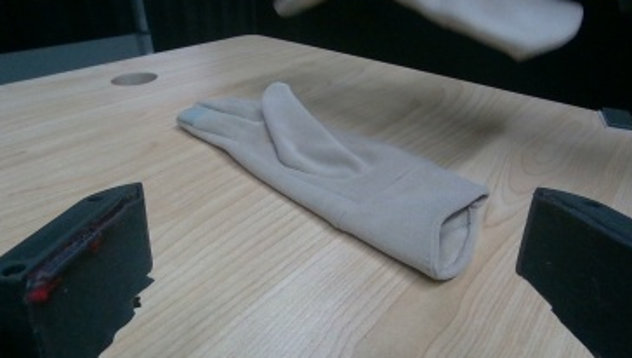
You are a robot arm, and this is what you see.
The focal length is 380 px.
straight-line distance the spot at <111, 51> to the flat glove at <339, 181>: 91.3 centimetres
closest between the flat glove at <339, 181> and the spot at <111, 51>: the flat glove at <339, 181>
the spot at <91, 14> distance from lens: 86.7 centimetres
depth of the spot at <131, 127>: 30.9 centimetres
real distance the spot at <91, 14> to the spot at <398, 313>: 100.9 centimetres
the spot at <264, 53> depth estimate: 52.6 centimetres
estimated depth of the spot at <40, 238>: 6.2 centimetres
the spot at <193, 205> depth from viewpoint: 22.0 centimetres
